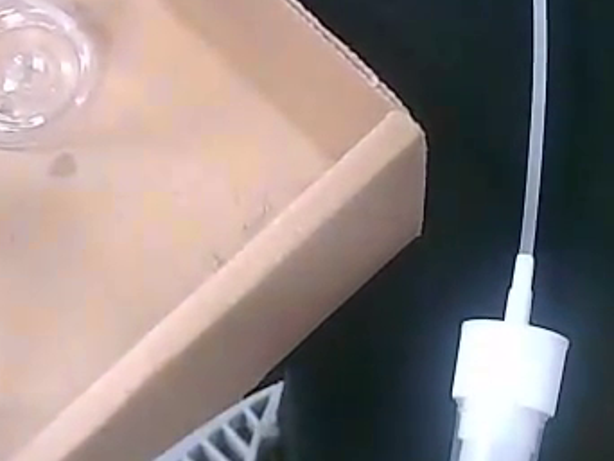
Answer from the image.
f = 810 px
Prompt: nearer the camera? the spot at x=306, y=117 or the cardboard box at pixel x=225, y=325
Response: cardboard box at pixel x=225, y=325

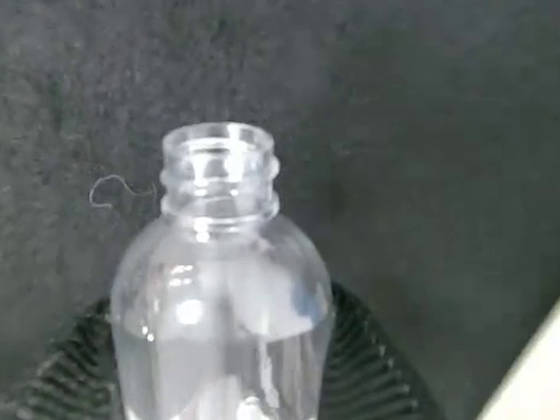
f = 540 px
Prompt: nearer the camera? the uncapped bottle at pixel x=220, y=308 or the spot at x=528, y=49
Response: uncapped bottle at pixel x=220, y=308

